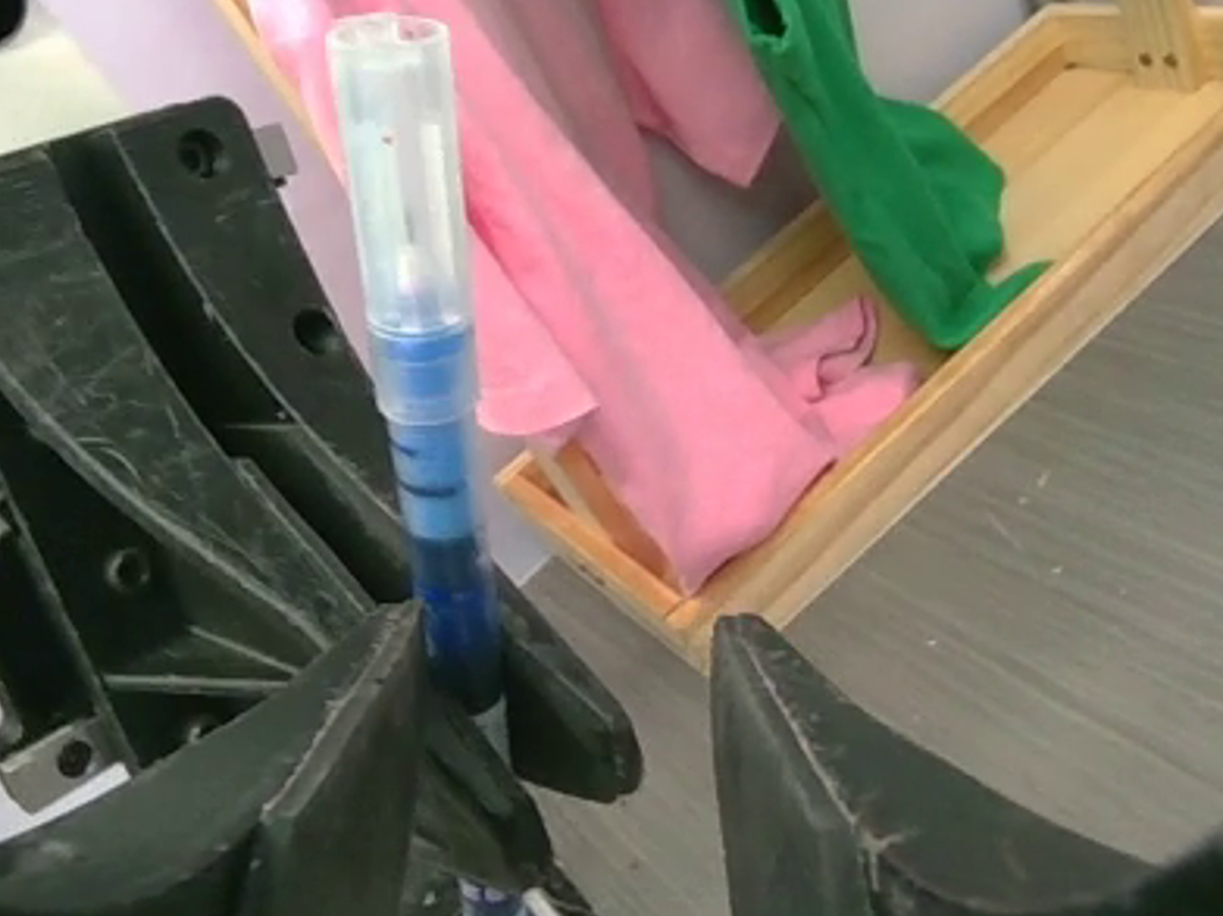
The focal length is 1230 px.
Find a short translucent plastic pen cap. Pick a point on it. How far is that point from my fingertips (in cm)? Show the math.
Where the fingertips would meet: pixel (565, 637), depth ≈ 14.9 cm
Short translucent plastic pen cap: pixel (389, 60), depth ≈ 11.0 cm
Ahead = object depth - fingertip depth = 11.0 - 14.9 = -3.9 cm
Right of the fingertips ≈ -1.5 cm
Down from the fingertips ≈ -5.6 cm
Distance = √(ahead² + right² + down²) = √((-3.9)² + (-1.5)² + (-5.6)²) = 7.0 cm
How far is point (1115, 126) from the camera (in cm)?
85.0
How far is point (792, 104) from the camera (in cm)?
57.7
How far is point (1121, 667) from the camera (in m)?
0.565
